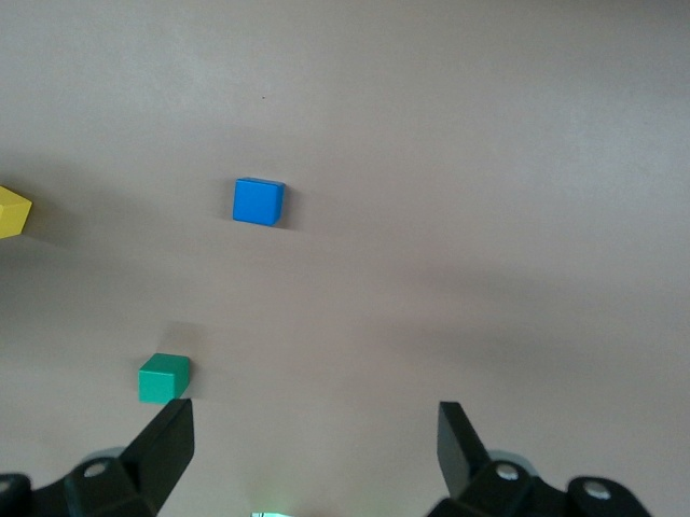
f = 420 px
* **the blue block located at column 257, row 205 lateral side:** Left.
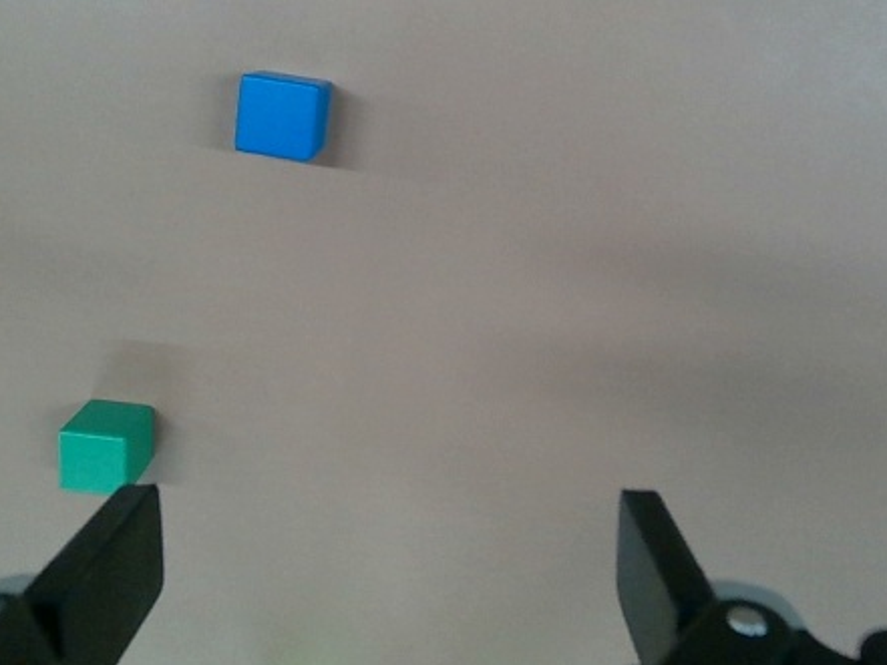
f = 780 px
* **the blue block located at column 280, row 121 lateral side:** Left.
